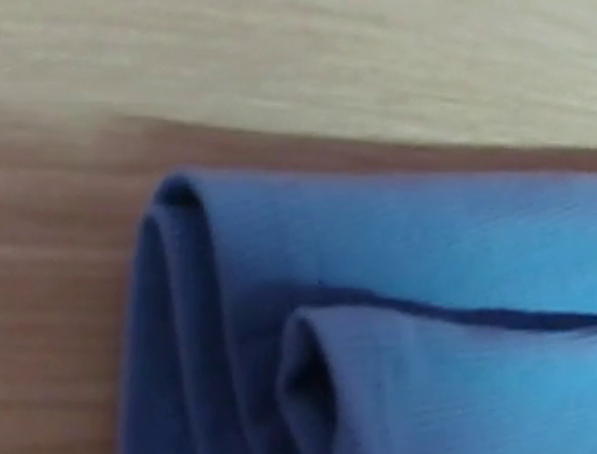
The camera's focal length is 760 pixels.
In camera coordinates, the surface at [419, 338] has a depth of 11.9 centimetres.
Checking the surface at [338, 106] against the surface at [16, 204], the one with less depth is the surface at [16, 204].
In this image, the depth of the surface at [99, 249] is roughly 13.0 centimetres.
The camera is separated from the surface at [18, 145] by 12.7 centimetres.
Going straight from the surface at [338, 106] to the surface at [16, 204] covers 6.5 centimetres.
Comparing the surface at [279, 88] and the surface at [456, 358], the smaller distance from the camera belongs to the surface at [456, 358].
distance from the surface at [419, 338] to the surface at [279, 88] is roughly 5.7 centimetres
